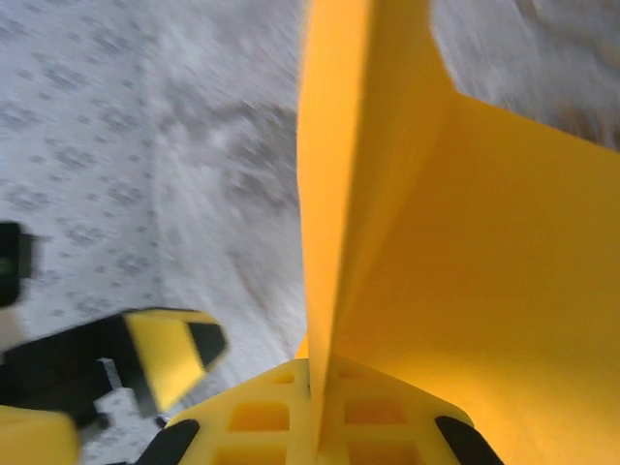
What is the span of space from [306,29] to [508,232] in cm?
13.8

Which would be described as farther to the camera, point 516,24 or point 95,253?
point 95,253

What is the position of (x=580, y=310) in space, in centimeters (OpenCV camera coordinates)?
(6.6, 1.9, 9.2)

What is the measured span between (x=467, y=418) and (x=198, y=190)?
338mm

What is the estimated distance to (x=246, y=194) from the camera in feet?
0.87

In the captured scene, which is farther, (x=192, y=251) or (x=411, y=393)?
(x=192, y=251)

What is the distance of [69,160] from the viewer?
542 millimetres

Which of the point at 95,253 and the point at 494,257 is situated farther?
the point at 95,253

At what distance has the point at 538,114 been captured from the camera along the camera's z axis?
3.85 inches

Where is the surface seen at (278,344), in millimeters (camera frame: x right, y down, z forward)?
(-22, 74, 249)

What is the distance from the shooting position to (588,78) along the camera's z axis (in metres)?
0.09

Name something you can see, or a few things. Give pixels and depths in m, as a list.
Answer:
- desk (195, 145): 0.357 m

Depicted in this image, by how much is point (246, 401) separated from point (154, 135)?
514 millimetres

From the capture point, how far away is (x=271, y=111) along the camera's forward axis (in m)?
0.22

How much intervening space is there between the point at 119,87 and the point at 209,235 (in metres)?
0.36

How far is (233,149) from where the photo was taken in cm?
27.5

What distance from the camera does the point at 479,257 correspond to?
11.0cm

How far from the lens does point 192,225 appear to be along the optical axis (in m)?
0.40
